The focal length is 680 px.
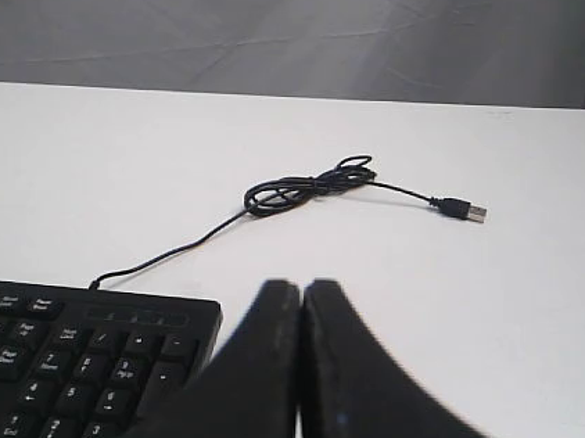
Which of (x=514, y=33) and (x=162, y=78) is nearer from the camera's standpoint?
(x=514, y=33)

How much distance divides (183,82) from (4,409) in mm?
948

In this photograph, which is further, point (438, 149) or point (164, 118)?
point (164, 118)

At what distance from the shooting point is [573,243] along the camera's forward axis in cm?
48.1

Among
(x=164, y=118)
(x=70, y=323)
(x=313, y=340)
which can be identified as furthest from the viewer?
(x=164, y=118)

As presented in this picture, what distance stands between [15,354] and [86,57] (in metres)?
0.925

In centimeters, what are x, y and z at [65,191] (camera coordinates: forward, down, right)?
(52.3, -2.1, -17.3)

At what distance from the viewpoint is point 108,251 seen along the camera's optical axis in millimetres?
460

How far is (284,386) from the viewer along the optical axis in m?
0.082

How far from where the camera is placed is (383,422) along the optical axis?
7.3 centimetres

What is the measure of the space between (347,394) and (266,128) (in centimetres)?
55.8

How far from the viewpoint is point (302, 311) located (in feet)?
0.339

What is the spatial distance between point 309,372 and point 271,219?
1.309 ft

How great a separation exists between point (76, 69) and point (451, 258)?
92.0 cm

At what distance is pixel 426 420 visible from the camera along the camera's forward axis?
74mm

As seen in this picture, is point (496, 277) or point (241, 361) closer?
point (241, 361)

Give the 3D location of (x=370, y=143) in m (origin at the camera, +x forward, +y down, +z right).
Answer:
(0.604, -0.067, 0.070)

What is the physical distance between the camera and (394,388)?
3.19 inches

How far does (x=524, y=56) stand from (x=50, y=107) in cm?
81.1

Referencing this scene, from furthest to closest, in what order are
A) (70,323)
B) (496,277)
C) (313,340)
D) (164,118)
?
(164,118), (496,277), (70,323), (313,340)

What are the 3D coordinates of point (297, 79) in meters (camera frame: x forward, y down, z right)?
(1.202, -0.248, 0.009)

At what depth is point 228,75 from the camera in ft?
3.942

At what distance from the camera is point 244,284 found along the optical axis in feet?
1.425
